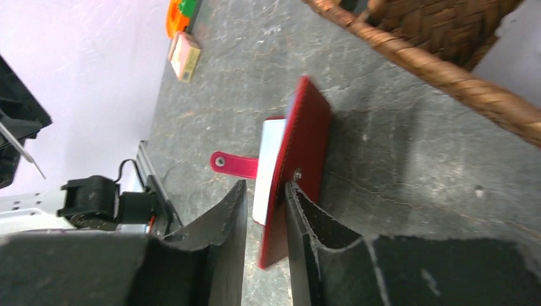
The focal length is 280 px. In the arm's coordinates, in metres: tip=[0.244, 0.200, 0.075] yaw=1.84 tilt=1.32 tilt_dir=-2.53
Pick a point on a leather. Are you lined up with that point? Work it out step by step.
Leather: pixel (301, 155)
Spot straight below the gripper: (347, 193)
Error right in the image ≈ 0.007 m (as if seen from straight overhead; perspective puts the point's pixel left of the landing spot)
Error up in the image ≈ 0.018 m
Image right, in the arm's axes = (cos(yaw), sin(yaw)) = (cos(1.84), sin(1.84)) = (-0.266, 0.964)
Image up, in the arm's axes = (-sin(yaw), cos(yaw)) = (-0.964, -0.266)
Move = error right · image right + error up · image up = 0.007 · (-0.266, 0.964) + 0.018 · (-0.964, -0.266) = (-0.019, 0.002) m
Target = tip + move = (0.244, 0.200) + (-0.019, 0.002) = (0.225, 0.202) m
Length of the move = √((-0.019)² + 0.002²) = 0.019 m
Lined up (within 0.02 m)? 0.019 < 0.02, so yes
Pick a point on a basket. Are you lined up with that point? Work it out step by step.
Basket: pixel (432, 34)
Spot straight below the gripper: (347, 193)
Error right in the image ≈ 0.081 m
Error up in the image ≈ 0.058 m
Image right, in the arm's axes = (cos(yaw), sin(yaw)) = (cos(1.84), sin(1.84)) = (-0.266, 0.964)
Image up, in the arm's axes = (-sin(yaw), cos(yaw)) = (-0.964, -0.266)
Move = error right · image right + error up · image up = 0.081 · (-0.266, 0.964) + 0.058 · (-0.964, -0.266) = (-0.077, 0.063) m
Target = tip + move = (0.244, 0.200) + (-0.077, 0.063) = (0.167, 0.263) m
Length of the move = √((-0.077)² + 0.063²) = 0.099 m
Lined up (within 0.02 m)? 0.099 ≥ 0.02, so no
